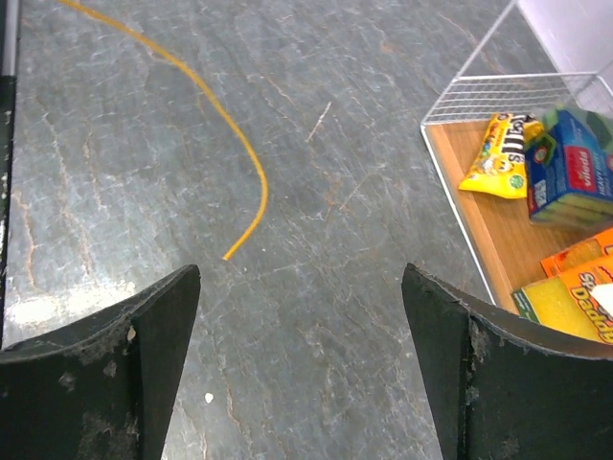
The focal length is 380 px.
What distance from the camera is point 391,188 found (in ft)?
1.363

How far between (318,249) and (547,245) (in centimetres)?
25.4

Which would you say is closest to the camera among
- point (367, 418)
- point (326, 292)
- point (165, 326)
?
point (165, 326)

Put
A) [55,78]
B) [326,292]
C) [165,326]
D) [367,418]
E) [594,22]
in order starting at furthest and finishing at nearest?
[594,22]
[55,78]
[326,292]
[367,418]
[165,326]

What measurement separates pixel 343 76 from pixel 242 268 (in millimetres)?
281

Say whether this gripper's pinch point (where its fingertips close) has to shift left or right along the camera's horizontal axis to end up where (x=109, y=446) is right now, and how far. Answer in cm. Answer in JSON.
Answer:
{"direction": "left", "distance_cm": 4.1}

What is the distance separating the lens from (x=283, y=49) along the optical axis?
0.471m

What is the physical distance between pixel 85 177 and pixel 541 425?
1.300 feet

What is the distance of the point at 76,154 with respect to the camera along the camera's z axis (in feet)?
1.200

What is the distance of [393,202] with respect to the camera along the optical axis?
0.409 meters

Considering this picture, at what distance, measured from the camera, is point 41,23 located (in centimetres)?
42.2

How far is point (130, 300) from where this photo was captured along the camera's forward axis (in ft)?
0.356

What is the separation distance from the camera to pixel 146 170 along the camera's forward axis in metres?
0.373

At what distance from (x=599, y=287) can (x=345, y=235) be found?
21.2 cm

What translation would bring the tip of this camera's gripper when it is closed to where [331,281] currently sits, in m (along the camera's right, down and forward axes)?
(0.028, 0.030, 0.211)

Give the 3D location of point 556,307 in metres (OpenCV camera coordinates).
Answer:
(0.221, 0.067, 0.326)

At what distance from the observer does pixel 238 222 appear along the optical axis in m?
0.367

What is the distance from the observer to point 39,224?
333mm

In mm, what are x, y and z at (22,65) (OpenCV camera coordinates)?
(-301, -176, 395)

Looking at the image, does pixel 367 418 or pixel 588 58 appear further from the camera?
pixel 588 58

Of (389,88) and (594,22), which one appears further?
(594,22)

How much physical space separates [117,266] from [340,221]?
0.706ft

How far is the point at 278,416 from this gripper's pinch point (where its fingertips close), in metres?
0.207

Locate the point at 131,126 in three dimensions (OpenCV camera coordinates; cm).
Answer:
(-18.1, -10.9, 39.0)

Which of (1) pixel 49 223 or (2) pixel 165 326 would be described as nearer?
(2) pixel 165 326

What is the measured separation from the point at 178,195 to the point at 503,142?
1.160 feet

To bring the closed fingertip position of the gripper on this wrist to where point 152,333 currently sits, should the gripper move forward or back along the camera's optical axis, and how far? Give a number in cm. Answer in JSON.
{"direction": "back", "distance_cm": 4.5}
